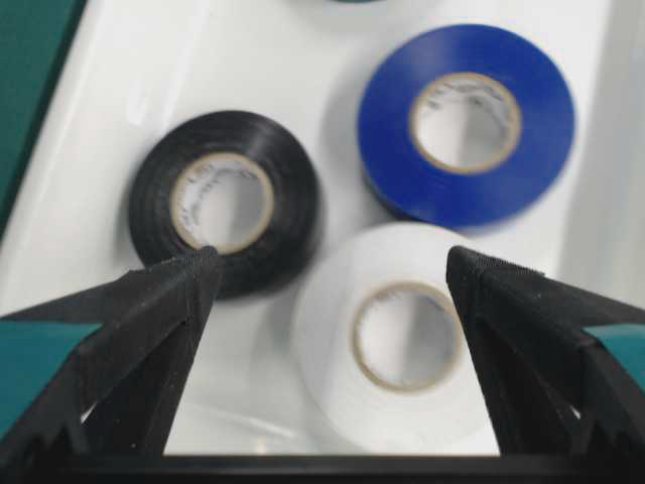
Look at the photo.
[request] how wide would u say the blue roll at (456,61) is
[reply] 7.2 cm
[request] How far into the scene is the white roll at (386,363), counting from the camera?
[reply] 22.3 cm
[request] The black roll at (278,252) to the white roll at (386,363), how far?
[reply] 5.4 cm
